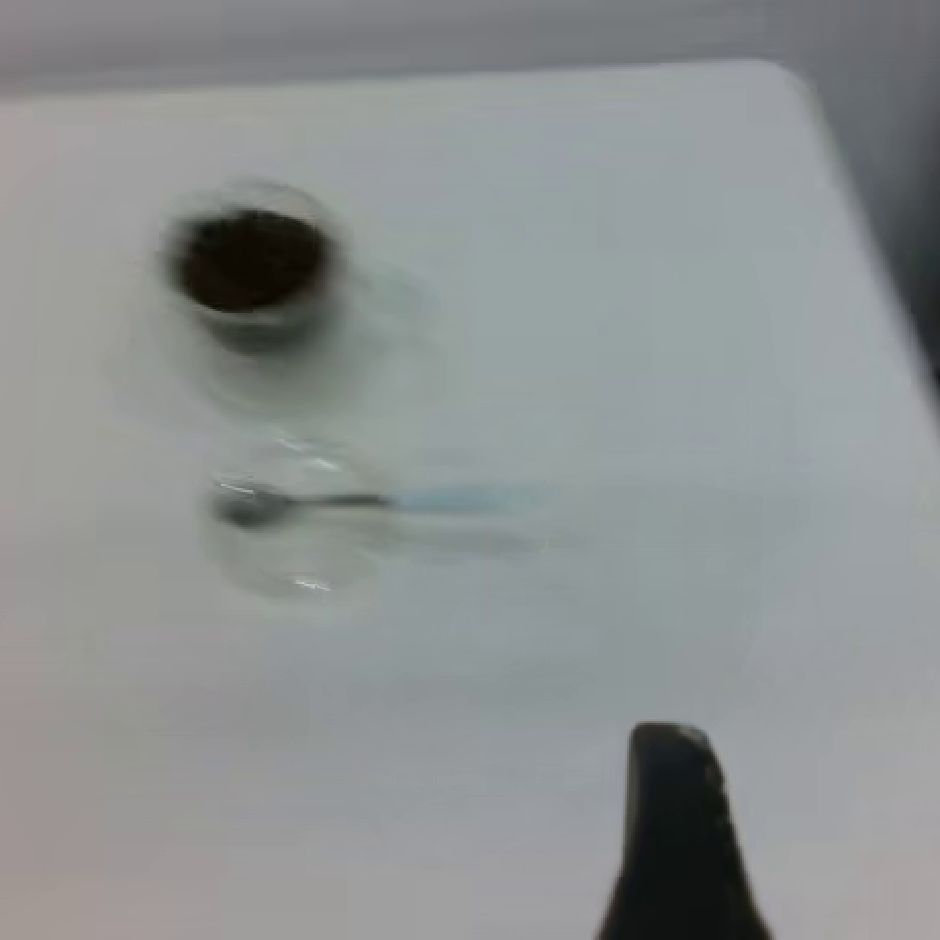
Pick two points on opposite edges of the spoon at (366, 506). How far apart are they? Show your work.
True size ≈ 10.7 cm
Opposite edges: (214, 502), (509, 511)
Size in pixels = √((509 − 214)² + (511 − 502)²) = 295 px
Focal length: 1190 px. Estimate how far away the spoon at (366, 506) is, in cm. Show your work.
Depth = focal length × true size ÷ size in pixels = 1190 × 10.7 ÷ 295 = 43.2 cm
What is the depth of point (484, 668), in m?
0.39
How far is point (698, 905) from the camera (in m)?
0.09
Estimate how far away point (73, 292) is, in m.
0.49
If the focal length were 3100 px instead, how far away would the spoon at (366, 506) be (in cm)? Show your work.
Depth = focal length × true size ÷ size in pixels = 3100 × 10.7 ÷ 295 = 112.4 cm
